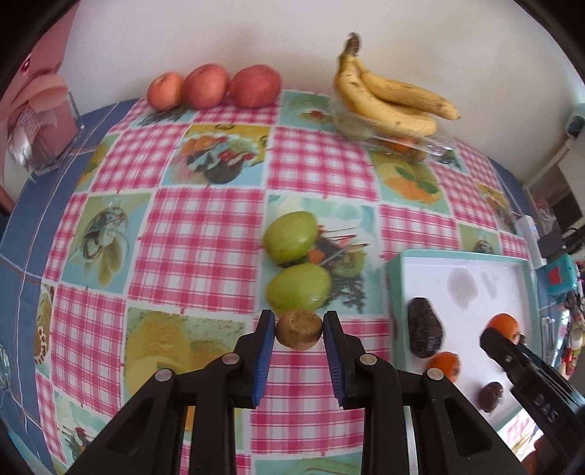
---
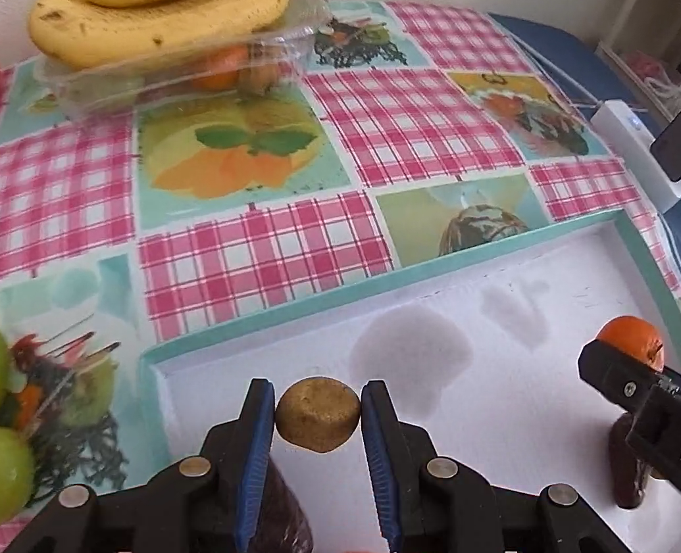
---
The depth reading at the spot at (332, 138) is 23.2 centimeters.
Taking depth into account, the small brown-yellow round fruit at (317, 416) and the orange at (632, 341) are 13.2 centimeters apart.
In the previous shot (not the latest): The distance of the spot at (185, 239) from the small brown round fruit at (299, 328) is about 14.1 centimeters.
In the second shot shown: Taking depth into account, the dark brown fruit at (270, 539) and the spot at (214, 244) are 13.4 centimeters apart.
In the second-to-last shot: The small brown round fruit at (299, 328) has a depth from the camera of 11.6 centimeters.
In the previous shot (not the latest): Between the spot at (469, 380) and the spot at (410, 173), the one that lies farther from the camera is the spot at (410, 173).
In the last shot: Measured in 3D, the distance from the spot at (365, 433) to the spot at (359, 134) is 18.5 centimeters.
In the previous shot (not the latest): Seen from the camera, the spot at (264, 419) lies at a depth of 14.5 centimeters.
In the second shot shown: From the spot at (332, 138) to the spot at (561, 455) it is 21.8 centimeters.
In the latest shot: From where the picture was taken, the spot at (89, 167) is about 20.0 centimeters away.
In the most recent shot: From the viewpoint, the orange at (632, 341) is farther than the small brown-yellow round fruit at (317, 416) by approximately 2.2 centimeters.
